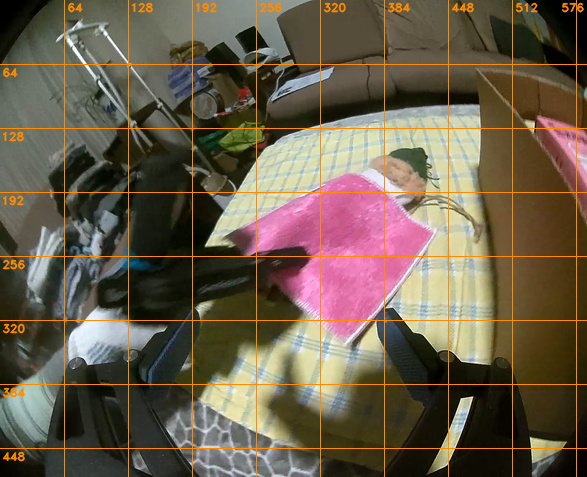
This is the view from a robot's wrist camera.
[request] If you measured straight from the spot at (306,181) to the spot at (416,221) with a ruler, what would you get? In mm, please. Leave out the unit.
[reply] 205
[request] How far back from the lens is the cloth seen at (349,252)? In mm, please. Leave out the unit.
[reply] 219
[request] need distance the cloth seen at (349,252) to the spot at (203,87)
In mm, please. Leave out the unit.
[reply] 1692
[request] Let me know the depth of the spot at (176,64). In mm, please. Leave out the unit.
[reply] 1201
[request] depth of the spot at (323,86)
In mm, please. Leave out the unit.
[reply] 785
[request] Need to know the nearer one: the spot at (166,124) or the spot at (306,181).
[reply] spot at (306,181)
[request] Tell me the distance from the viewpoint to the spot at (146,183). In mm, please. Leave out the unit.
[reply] 121
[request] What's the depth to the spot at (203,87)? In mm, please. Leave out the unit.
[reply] 1269
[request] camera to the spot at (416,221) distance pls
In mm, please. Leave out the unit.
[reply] 214
